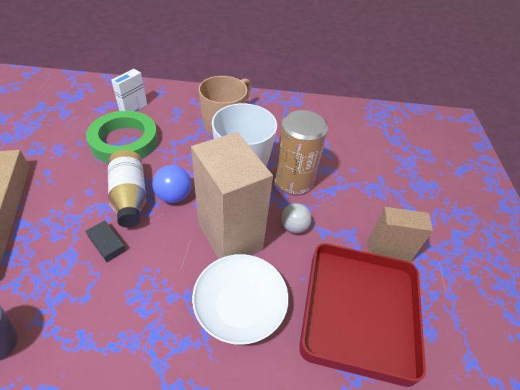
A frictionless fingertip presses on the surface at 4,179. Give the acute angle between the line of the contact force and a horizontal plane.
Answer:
89°
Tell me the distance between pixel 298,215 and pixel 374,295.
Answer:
14.5 cm
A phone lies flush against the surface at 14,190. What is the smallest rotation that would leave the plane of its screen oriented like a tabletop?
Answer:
90°
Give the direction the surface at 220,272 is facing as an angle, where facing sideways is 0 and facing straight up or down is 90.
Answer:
50°
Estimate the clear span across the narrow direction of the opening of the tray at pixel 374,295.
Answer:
13.3 cm
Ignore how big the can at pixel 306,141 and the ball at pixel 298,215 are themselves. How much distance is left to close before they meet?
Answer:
4.0 cm
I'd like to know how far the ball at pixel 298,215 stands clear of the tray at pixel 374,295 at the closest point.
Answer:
3.2 cm
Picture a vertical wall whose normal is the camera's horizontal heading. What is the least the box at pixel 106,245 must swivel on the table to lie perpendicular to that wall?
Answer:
47°
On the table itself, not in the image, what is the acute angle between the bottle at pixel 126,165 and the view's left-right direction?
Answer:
74°
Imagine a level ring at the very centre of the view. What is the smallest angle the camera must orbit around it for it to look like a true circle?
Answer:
41°
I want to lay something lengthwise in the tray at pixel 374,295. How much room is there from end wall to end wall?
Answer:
14.8 cm
